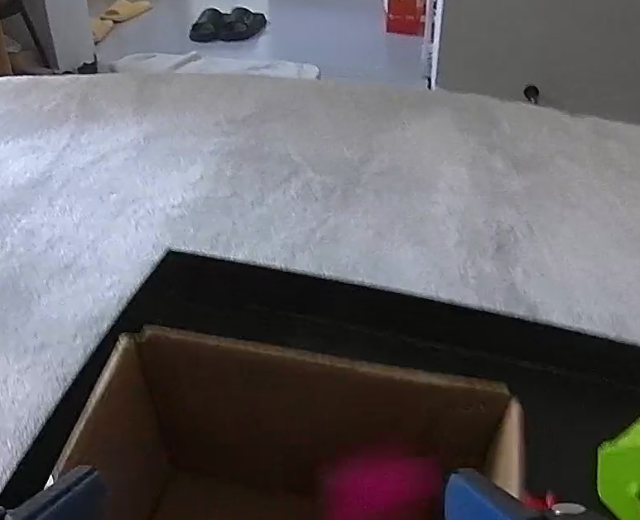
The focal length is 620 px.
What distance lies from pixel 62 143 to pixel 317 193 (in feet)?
0.893

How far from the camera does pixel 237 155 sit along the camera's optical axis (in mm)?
540

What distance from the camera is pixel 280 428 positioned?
237 mm

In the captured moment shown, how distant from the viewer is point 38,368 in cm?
33.1

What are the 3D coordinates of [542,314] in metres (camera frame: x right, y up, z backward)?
(0.147, -0.033, -0.386)

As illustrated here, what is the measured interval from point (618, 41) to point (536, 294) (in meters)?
1.247

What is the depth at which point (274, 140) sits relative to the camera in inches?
22.08

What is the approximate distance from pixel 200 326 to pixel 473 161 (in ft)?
0.988

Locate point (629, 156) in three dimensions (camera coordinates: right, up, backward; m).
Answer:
(0.300, 0.106, -0.541)

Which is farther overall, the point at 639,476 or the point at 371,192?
the point at 371,192

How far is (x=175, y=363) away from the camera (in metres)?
0.227

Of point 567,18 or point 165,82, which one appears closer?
point 165,82

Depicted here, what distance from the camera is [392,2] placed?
6.469ft

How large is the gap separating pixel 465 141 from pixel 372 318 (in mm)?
277

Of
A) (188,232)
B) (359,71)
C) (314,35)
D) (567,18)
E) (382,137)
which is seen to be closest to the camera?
(188,232)

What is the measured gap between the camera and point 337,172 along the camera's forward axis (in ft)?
1.701

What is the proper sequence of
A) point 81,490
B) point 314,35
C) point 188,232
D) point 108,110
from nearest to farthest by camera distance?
point 81,490 < point 188,232 < point 108,110 < point 314,35

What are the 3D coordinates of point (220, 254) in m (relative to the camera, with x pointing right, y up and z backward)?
(-0.069, 0.004, -0.430)

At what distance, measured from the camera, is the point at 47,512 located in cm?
9.3

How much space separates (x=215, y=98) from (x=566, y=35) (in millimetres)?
1098

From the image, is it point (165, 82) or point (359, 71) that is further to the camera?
point (359, 71)

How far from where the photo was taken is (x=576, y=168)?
52.5 cm

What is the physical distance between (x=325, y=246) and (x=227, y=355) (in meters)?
0.228
